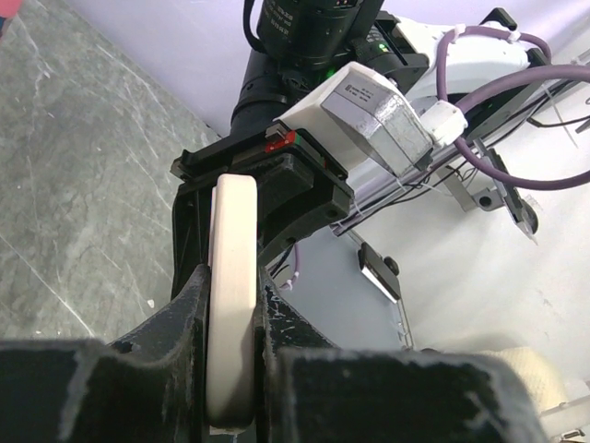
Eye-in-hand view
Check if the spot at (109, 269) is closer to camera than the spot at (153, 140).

yes

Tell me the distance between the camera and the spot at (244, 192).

~0.117 m

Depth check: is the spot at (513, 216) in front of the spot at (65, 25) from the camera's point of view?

no

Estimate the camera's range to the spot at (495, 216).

~1.244 m

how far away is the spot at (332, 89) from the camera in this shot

~0.204 m

